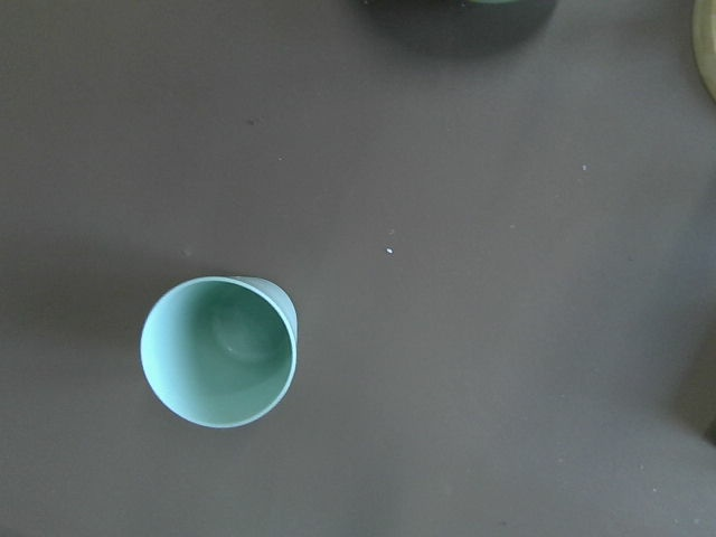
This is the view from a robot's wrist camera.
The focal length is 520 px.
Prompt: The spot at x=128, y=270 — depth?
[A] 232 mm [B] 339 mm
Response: [B] 339 mm

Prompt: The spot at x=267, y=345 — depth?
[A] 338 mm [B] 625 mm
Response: [A] 338 mm

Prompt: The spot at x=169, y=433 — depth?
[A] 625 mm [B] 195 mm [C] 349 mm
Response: [C] 349 mm

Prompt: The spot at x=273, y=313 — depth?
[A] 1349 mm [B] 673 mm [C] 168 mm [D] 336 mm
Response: [D] 336 mm

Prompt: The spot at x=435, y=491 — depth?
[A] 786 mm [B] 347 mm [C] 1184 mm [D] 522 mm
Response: [B] 347 mm

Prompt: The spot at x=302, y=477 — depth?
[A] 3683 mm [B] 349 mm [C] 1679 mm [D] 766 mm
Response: [B] 349 mm

